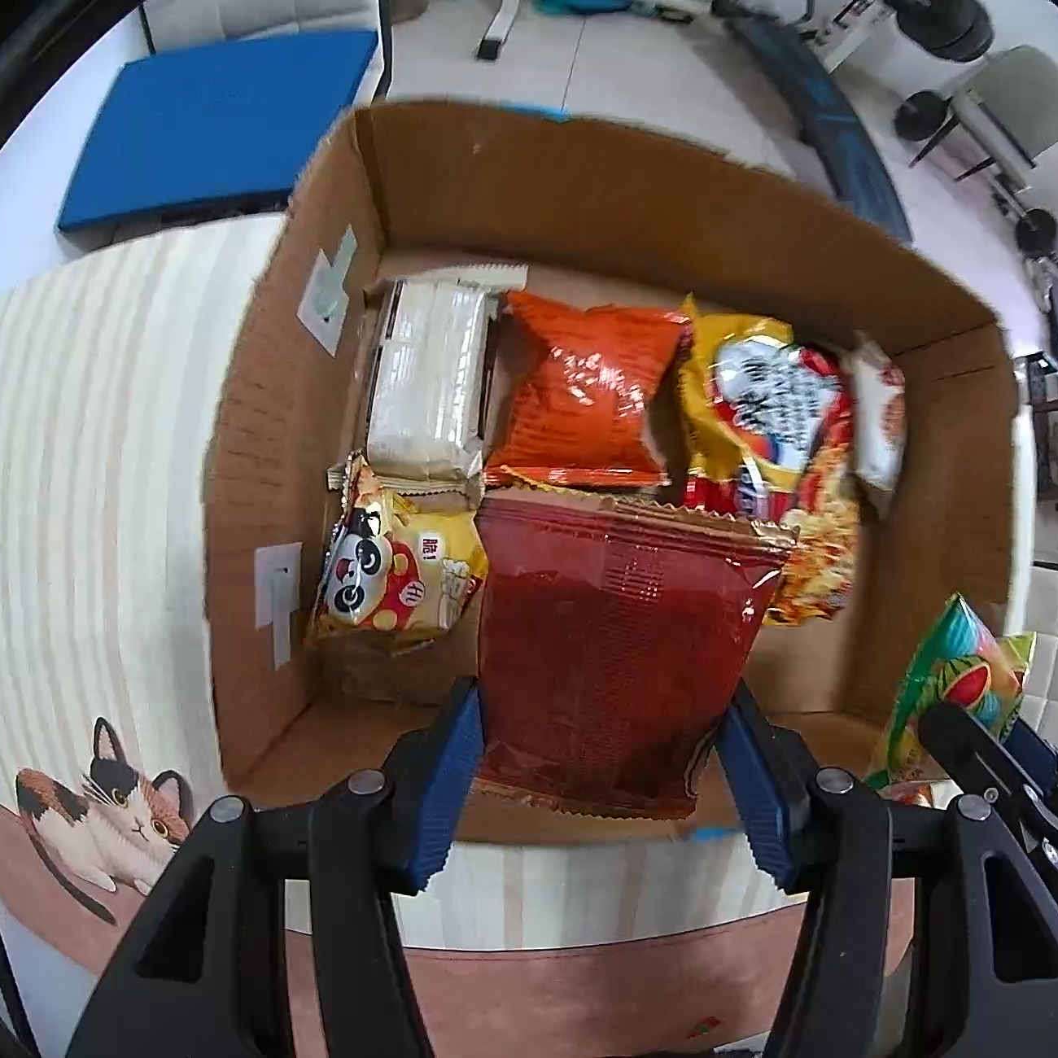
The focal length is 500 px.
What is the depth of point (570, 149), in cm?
14.2
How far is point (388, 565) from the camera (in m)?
0.186
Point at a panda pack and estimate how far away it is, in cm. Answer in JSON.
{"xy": [398, 570], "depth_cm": 18.8}
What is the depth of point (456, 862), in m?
0.246
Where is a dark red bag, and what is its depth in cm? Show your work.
Position in the image: (617, 650)
Endpoints: (478, 634), (737, 682)
Size in the image = √((737 - 478)² + (682 - 634)²) = 263 px
True size ≈ 5.5 cm
Distance = focal length × true size / size in the image = 500 × 5.5 / 263 = 10.5 cm
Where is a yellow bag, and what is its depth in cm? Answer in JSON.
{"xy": [765, 407], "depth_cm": 22.2}
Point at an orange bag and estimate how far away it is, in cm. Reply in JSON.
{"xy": [585, 400], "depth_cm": 20.2}
